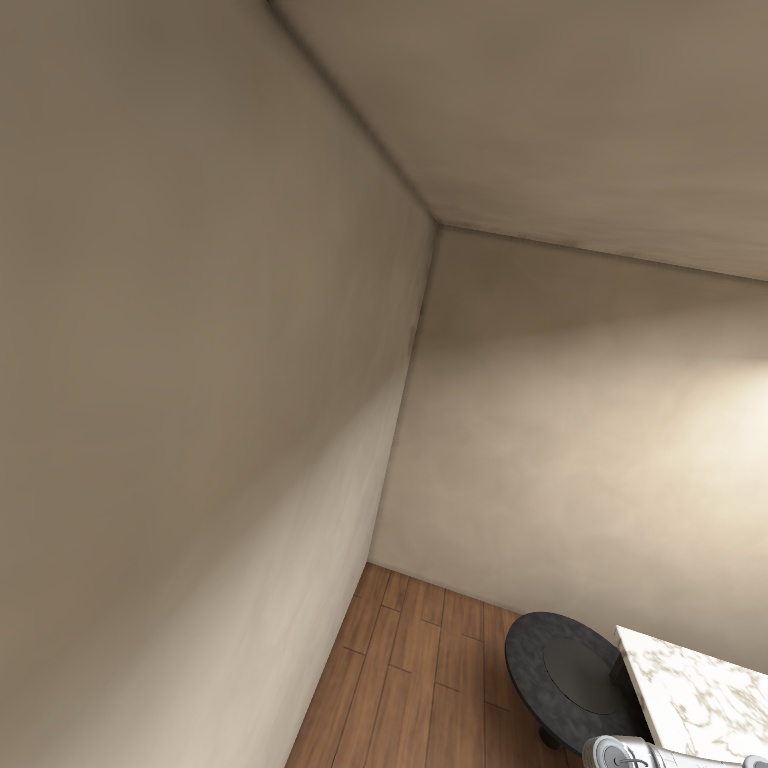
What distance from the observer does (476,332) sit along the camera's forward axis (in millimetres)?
2300

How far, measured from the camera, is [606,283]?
207.1 cm

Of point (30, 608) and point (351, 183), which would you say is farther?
point (351, 183)

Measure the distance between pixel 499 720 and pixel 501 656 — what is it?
383mm

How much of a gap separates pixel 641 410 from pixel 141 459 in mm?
2495

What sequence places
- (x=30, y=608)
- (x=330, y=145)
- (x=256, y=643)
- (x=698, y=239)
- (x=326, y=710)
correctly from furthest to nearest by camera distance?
(x=326, y=710) > (x=698, y=239) > (x=256, y=643) > (x=330, y=145) > (x=30, y=608)

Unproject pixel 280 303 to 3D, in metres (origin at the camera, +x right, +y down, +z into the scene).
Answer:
(-0.169, -0.132, 0.624)

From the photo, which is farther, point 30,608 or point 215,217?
point 215,217

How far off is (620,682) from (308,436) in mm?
2067

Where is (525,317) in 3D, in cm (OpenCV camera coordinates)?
(82.0, -38.5, 221.3)

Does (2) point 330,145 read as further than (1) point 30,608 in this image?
Yes

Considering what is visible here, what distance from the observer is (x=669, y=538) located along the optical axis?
92.54 inches

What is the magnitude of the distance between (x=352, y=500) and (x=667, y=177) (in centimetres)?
150.1

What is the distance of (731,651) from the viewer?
8.024ft

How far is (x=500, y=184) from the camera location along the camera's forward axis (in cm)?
103.0

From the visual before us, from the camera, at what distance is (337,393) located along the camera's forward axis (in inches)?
41.97

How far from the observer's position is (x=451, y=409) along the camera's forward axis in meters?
2.464

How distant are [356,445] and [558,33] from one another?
1288mm

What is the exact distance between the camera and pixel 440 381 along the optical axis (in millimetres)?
2432

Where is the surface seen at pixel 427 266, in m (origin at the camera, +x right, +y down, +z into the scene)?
(0.247, -0.667, 2.168)

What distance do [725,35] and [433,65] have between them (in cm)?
30.1

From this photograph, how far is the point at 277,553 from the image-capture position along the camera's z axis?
0.912 m

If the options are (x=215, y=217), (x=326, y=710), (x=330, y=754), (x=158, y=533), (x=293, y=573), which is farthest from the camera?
(x=326, y=710)
